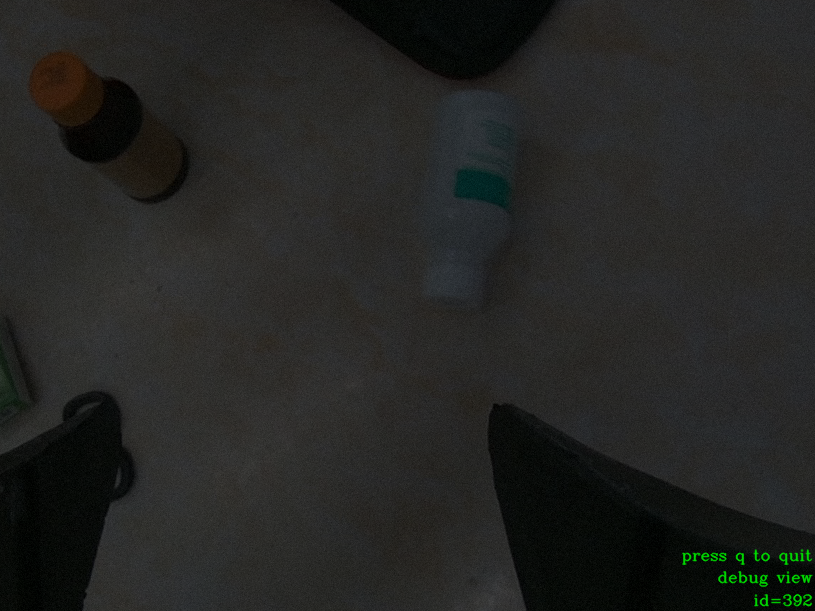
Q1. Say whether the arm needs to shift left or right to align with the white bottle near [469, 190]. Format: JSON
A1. {"estimate": "right"}

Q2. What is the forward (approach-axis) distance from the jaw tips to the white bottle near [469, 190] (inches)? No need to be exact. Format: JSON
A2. {"estimate_in": 6}

